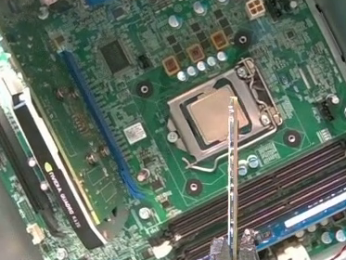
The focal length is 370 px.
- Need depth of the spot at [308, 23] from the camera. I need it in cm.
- The depth is 23.9 centimeters.
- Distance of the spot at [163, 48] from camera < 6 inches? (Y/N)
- N
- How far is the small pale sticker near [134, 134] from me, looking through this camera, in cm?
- Its depth is about 26.0 centimeters.
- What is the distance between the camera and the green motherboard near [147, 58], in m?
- Approximately 0.254 meters.
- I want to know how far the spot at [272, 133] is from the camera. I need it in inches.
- 9.7 inches.
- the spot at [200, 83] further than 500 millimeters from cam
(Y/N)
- N
